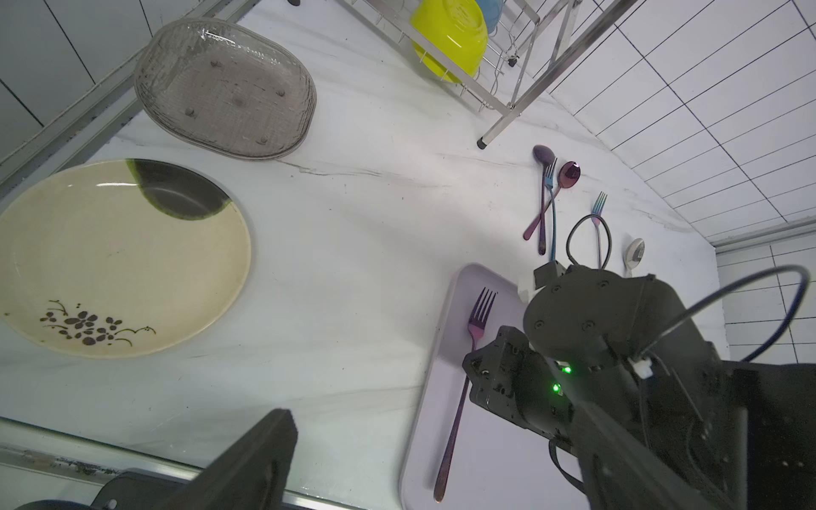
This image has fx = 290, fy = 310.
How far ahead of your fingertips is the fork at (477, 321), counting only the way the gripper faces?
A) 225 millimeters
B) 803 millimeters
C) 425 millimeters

A

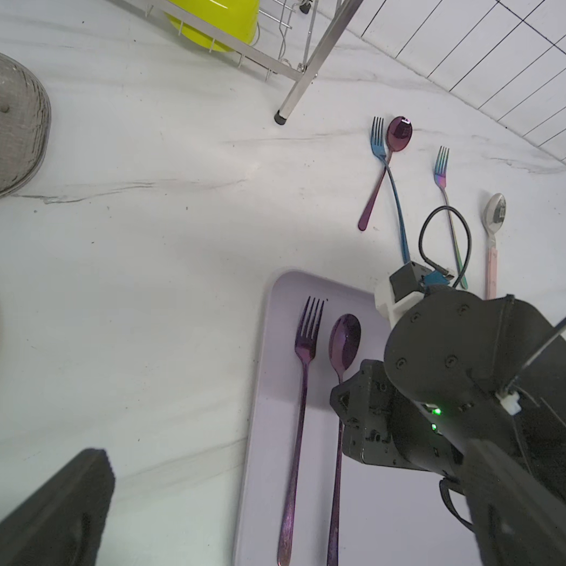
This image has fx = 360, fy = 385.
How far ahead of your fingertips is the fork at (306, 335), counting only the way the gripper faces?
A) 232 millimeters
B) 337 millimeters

A

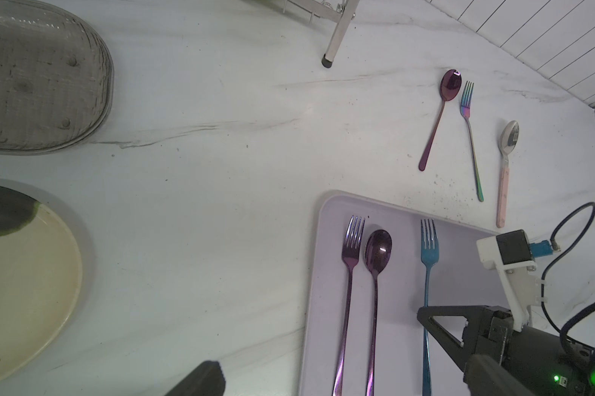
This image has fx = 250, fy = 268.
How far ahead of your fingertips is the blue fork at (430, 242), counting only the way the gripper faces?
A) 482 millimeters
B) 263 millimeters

B

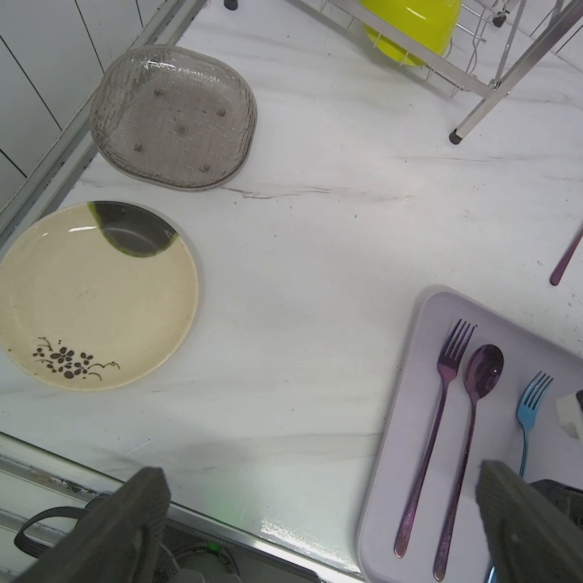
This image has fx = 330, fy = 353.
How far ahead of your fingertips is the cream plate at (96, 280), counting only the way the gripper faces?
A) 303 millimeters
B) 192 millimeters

B

